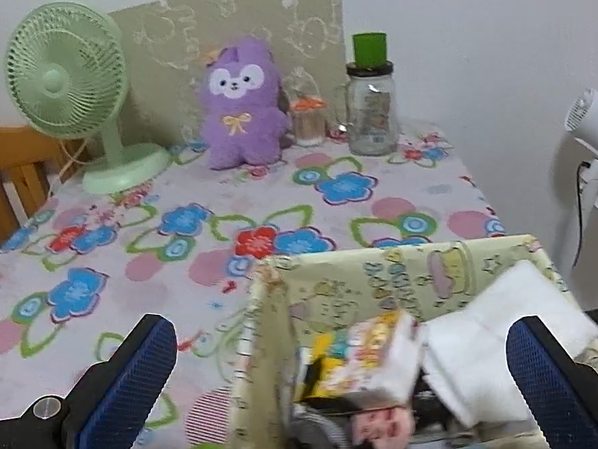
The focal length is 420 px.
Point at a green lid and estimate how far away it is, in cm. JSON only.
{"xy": [370, 50], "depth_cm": 57.4}
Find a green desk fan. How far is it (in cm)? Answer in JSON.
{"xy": [73, 92], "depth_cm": 48.5}
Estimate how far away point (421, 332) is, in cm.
21.3
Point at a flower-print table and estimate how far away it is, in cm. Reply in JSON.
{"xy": [128, 253], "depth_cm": 46.0}
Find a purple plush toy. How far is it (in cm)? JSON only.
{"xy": [239, 108], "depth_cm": 62.0}
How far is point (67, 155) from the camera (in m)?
0.721
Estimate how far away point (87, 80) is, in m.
0.486
